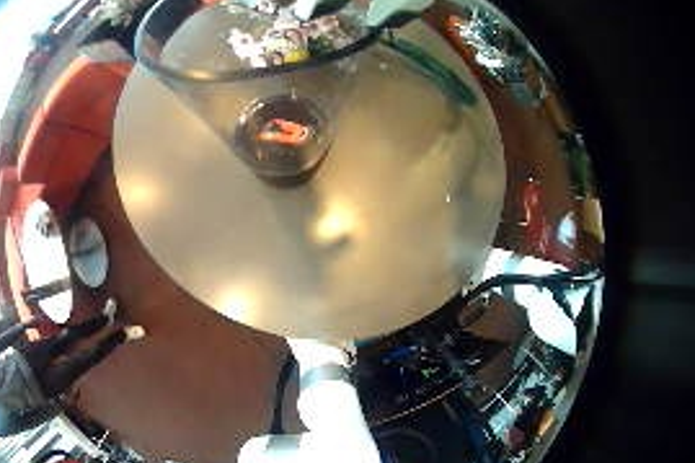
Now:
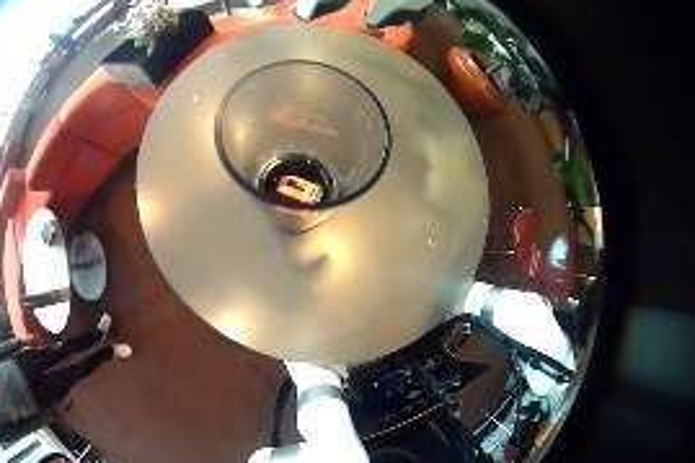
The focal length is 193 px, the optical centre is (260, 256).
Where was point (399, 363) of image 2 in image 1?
[413, 338]
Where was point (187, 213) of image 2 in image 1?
[173, 185]
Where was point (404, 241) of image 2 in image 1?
[418, 207]
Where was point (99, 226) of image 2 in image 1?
[96, 211]
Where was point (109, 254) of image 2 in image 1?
[109, 238]
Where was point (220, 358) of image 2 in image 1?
[227, 334]
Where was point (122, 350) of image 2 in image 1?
[134, 332]
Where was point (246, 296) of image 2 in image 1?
[245, 274]
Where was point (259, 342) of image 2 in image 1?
[261, 320]
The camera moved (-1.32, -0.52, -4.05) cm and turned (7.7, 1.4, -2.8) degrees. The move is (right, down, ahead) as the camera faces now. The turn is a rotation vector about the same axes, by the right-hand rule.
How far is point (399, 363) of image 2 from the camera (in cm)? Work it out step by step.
Same point in image 1: (413, 338)
Lens distortion: too large to triangulate
Depth ~ 37.9 cm
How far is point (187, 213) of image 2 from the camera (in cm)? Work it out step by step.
Same point in image 1: (173, 185)
Lens distortion: too large to triangulate
Depth ~ 38.0 cm
